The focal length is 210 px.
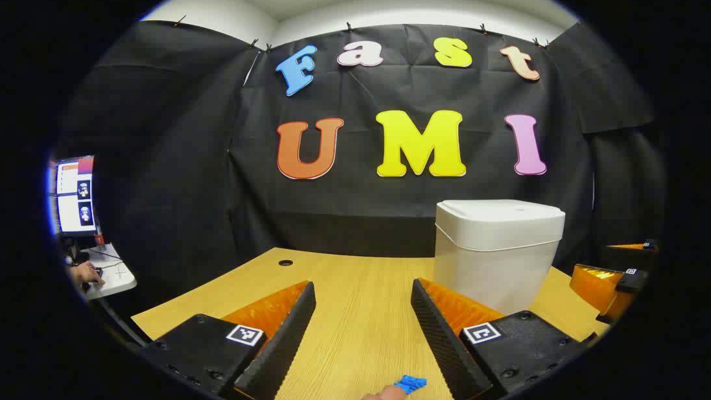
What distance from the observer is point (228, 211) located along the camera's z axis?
2.685 ft

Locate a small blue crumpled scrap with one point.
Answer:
[411, 384]

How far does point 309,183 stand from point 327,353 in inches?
25.91

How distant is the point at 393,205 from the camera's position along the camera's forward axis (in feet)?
2.36

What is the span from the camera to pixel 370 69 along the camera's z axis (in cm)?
72.3

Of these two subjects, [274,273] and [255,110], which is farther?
[255,110]

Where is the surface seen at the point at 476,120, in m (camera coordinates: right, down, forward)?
(0.482, -0.365, 0.671)

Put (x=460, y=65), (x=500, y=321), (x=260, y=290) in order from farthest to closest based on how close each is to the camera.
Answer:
(x=460, y=65)
(x=260, y=290)
(x=500, y=321)

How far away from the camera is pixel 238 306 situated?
360 millimetres

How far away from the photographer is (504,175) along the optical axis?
663mm

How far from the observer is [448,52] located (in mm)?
659

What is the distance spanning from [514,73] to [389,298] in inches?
44.49

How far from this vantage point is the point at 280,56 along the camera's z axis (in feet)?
2.69

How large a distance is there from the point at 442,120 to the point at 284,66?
32.74 inches

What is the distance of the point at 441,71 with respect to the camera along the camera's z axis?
0.68 metres

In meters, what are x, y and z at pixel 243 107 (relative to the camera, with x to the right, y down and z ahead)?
(-0.565, -0.518, 0.826)

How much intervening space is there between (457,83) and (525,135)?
1.243 feet

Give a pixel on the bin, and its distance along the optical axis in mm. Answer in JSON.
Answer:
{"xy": [495, 258], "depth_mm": 216}

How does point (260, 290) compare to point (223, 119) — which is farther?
point (223, 119)

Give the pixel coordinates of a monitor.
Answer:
(76, 194)

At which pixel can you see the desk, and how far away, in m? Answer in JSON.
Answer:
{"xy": [356, 336], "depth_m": 0.303}
